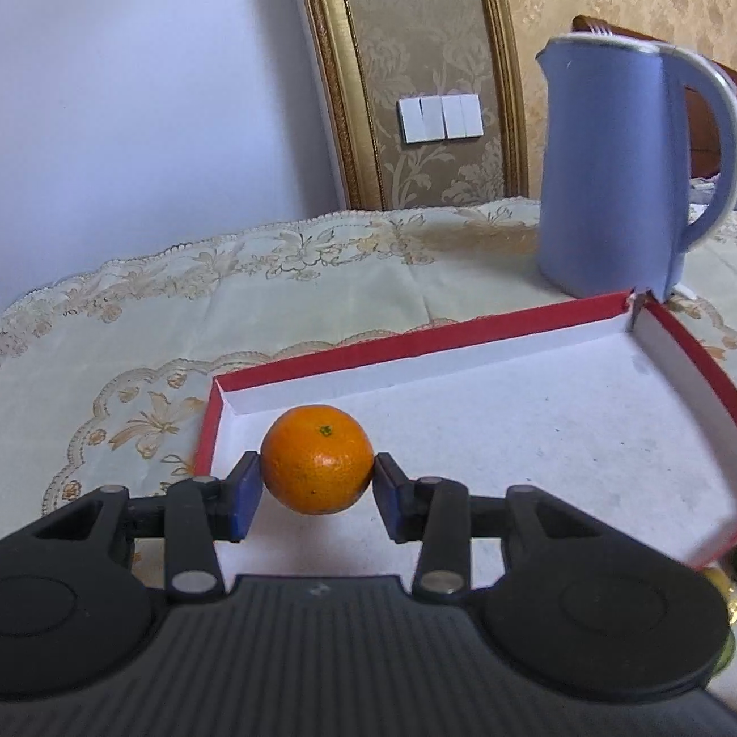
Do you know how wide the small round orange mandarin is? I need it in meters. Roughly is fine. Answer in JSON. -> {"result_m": 0.04}
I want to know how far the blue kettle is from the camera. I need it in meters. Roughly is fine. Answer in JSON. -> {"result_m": 0.24}
